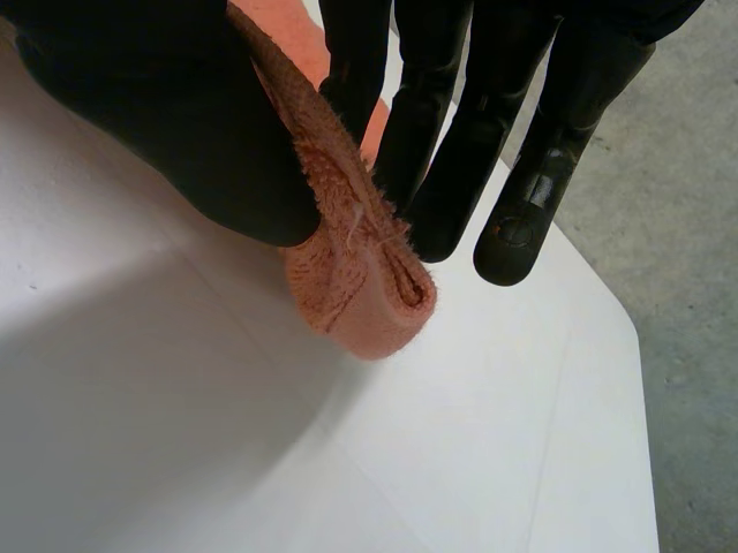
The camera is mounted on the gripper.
Distance from the spot at pixel x=623, y=166 to the spot at pixel x=74, y=262 (cm)? A rough figure will do. 62 centimeters
Distance from the spot at pixel x=278, y=300 to the spot at pixel x=133, y=508 (cm)? A rough figure will do. 10 centimeters
Distance from the spot at pixel x=260, y=493 to the spot at pixel x=480, y=350 (cm)? A rough figure will do. 19 centimeters
Work out how far the spot at pixel x=74, y=262 is from the camera's viewpoint. Measure in cm. A rough figure will do. 16 centimeters
Need depth of the spot at pixel x=480, y=350 from the camera. Measure in cm. A rough figure will do. 31 centimeters
Which one is closer to the lens, the spot at pixel x=623, y=166 or the spot at pixel x=133, y=508, in this image? the spot at pixel x=133, y=508
Guess how far the spot at pixel x=278, y=300 is from the lens. Measure in cm. A rough figure will do. 21 centimeters
Estimate the camera's range to the spot at pixel x=652, y=228. Measure in cm. A rough figure will do. 59 centimeters
